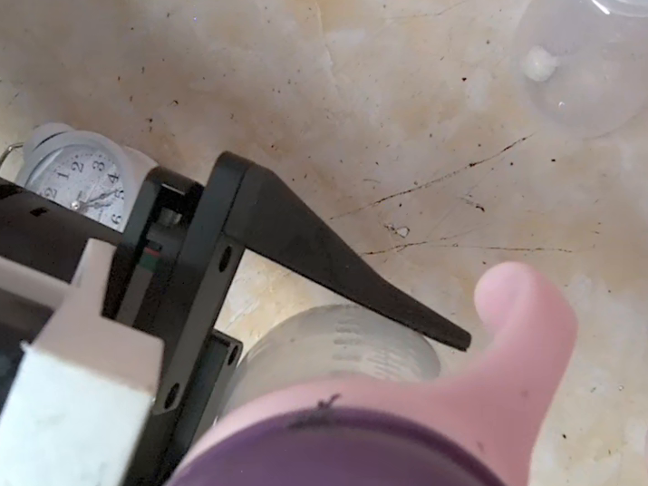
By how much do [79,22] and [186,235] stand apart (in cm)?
31.3

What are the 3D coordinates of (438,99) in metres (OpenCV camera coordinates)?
(0.071, -0.081, 0.378)

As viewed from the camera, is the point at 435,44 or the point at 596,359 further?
the point at 435,44

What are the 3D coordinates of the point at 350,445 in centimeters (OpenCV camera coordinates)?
(0.4, 2.5, 8.0)

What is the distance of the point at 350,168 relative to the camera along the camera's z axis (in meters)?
0.38

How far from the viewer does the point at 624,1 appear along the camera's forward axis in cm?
24.7

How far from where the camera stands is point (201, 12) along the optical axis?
0.41 meters

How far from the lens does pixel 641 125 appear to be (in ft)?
1.17

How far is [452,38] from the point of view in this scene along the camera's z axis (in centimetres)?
38.3

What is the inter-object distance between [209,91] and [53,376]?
327mm

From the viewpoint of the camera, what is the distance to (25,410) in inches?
3.80

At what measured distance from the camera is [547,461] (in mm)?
333

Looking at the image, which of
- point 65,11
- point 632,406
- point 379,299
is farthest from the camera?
point 65,11

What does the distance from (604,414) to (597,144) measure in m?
0.15

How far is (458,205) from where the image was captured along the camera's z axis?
0.36m

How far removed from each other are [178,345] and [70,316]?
5.8cm

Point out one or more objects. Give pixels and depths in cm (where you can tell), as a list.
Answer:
- small white alarm clock (82,184): 36.4 cm
- clear baby bottle (332,336)
- pink two-handled ring (521,354)

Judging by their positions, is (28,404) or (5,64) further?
(5,64)
